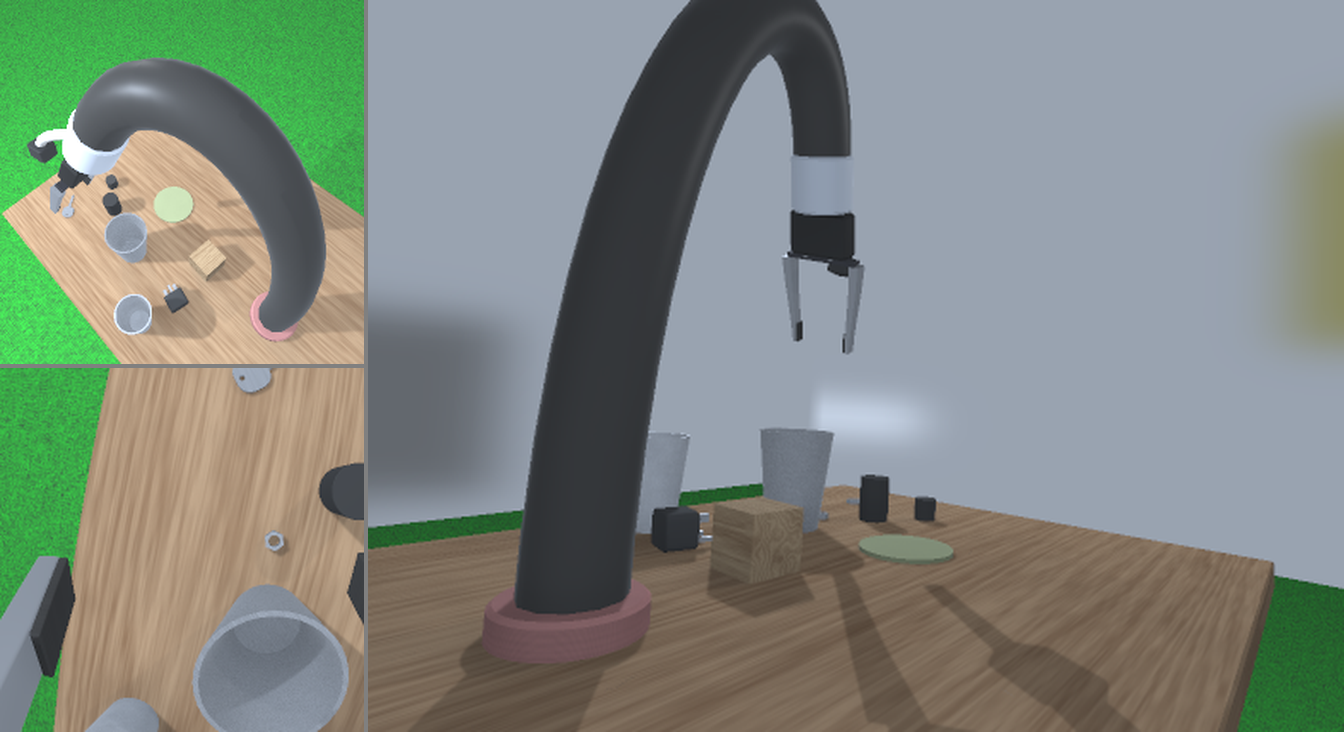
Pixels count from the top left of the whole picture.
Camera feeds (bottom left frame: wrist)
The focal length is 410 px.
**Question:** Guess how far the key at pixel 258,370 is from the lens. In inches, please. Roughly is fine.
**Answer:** ~11 inches.

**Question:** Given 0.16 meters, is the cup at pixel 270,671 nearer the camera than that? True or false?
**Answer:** False.

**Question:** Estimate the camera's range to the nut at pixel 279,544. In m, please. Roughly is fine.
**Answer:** ~0.29 meters.

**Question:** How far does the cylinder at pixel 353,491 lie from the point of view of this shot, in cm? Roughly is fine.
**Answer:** ~23 centimeters.

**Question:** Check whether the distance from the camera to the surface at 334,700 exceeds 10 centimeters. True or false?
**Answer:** True.

